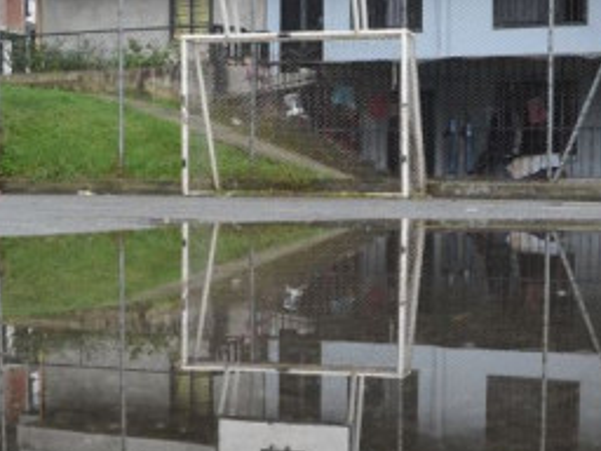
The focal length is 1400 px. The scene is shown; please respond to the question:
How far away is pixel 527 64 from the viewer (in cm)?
2327

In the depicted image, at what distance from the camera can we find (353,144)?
2215cm

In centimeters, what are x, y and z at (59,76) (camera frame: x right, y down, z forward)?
(-413, -255, 2437)

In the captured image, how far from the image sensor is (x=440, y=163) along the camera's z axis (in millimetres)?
23521

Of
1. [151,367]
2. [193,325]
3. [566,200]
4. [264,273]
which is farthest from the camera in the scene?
[566,200]

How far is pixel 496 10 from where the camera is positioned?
2307 cm

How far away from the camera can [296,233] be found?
7.02 m

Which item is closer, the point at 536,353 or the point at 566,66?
the point at 536,353

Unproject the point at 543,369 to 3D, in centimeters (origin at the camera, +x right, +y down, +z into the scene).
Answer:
(41, 25, 237)

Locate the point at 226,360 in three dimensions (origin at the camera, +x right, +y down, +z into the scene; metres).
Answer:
(-0.13, 0.23, 2.42)

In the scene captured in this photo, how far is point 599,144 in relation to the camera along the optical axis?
2255 centimetres

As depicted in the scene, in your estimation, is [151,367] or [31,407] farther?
[151,367]

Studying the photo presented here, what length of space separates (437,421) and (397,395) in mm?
242

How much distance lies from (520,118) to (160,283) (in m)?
20.2

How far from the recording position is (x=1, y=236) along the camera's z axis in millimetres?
6144

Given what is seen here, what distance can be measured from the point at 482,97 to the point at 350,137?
2.97 metres

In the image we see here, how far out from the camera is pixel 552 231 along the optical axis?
7.71 m

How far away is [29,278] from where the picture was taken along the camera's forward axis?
4035 millimetres

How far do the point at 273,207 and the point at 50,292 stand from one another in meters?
7.83

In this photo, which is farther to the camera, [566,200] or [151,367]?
[566,200]

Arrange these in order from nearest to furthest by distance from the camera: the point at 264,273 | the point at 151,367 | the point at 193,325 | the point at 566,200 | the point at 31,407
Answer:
the point at 31,407 < the point at 151,367 < the point at 193,325 < the point at 264,273 < the point at 566,200

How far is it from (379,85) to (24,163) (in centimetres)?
764

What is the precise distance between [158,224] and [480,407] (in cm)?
601
